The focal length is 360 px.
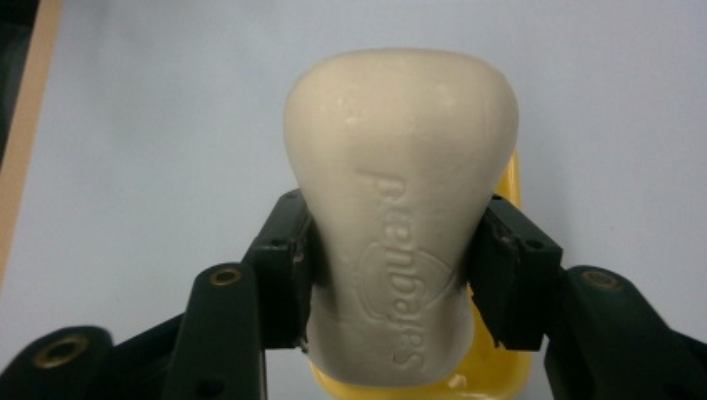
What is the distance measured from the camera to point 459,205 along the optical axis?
6.9cm

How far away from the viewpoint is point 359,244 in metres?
0.070

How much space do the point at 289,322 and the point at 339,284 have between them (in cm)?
1.2

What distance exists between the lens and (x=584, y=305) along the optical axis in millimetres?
61

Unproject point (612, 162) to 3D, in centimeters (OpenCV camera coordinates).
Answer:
(15.3, -2.3, 21.0)

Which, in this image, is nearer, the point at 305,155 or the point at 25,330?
the point at 305,155

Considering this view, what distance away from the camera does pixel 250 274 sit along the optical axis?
65 millimetres

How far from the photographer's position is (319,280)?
8.0 cm

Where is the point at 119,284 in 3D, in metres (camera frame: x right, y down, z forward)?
(-0.121, 0.043, 0.187)

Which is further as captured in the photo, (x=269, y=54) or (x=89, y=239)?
(x=269, y=54)

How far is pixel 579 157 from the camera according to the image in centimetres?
21.0

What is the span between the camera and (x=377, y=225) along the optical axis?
0.068 metres

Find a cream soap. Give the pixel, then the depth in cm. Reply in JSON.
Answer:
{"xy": [401, 242], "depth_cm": 6.9}

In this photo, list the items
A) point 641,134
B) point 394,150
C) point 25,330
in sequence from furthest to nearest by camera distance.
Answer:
point 641,134
point 25,330
point 394,150

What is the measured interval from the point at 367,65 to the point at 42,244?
0.214m

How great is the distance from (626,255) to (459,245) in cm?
18.1

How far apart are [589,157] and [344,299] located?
20.0 centimetres

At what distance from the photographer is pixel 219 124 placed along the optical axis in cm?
20.7
